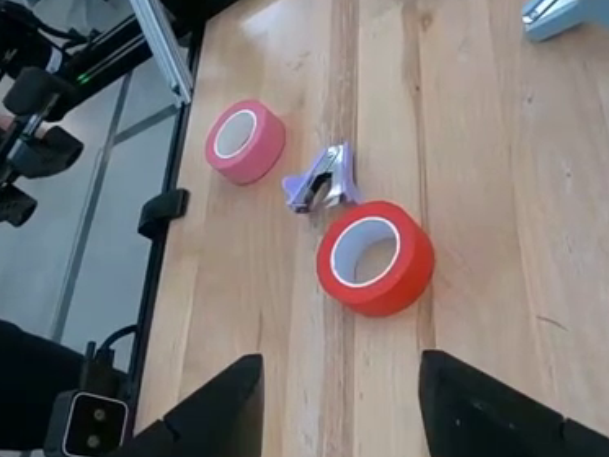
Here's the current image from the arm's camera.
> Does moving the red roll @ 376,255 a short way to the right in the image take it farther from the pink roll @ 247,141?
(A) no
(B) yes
B
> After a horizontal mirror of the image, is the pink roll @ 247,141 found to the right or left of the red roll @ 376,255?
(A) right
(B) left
A
